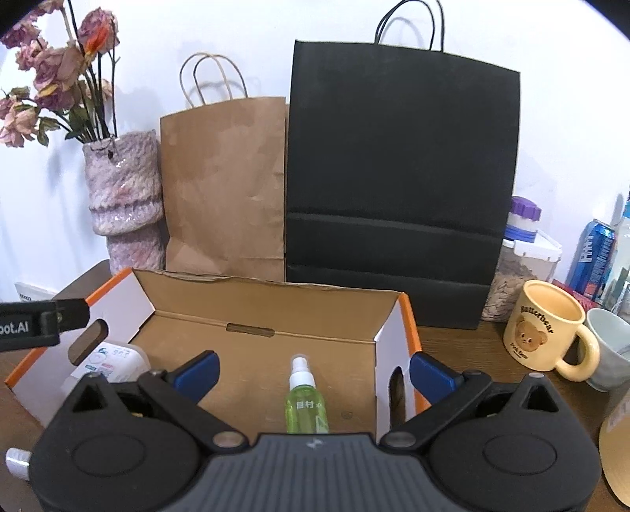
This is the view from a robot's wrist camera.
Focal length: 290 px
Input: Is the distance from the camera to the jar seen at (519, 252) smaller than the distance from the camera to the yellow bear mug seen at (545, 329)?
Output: No
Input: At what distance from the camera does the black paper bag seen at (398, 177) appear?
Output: Approximately 28.4cm.
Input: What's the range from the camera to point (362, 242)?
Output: Depth: 32.3cm.
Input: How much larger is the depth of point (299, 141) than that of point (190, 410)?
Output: Roughly 21.8cm farther from the camera.
